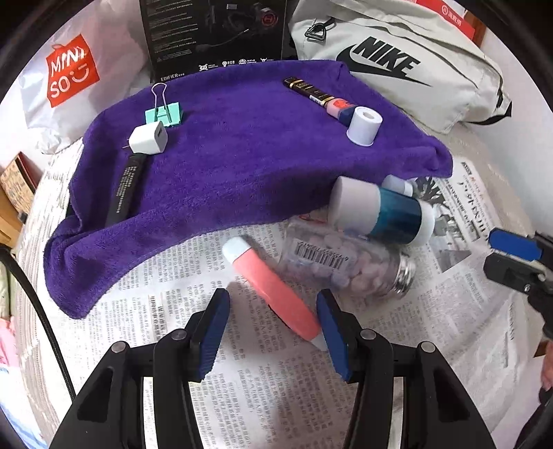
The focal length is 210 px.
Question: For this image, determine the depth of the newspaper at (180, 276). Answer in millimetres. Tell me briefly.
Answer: Around 130 mm.

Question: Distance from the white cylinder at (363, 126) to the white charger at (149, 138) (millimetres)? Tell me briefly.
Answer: About 196 mm.

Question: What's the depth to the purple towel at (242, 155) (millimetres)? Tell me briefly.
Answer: 169 mm, roughly.

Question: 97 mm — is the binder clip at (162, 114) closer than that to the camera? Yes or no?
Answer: no

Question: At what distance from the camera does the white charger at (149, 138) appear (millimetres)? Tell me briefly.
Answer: 149 mm from the camera.

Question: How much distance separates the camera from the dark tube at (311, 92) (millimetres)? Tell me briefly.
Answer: I'd say 210 mm.

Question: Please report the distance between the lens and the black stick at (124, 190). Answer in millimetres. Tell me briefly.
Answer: Roughly 138 mm from the viewpoint.

